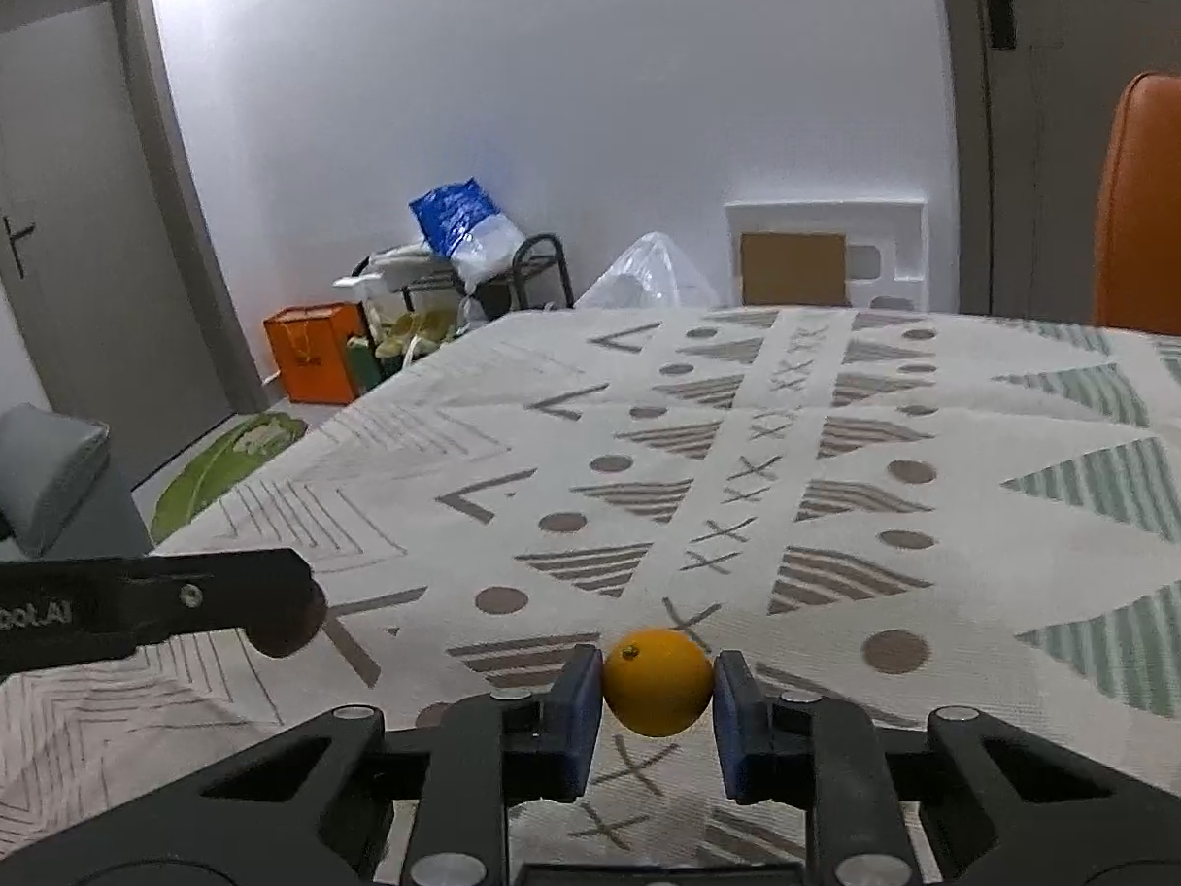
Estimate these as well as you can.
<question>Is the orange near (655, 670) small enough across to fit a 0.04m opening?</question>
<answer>Yep</answer>
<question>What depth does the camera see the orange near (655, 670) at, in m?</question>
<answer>0.128m</answer>
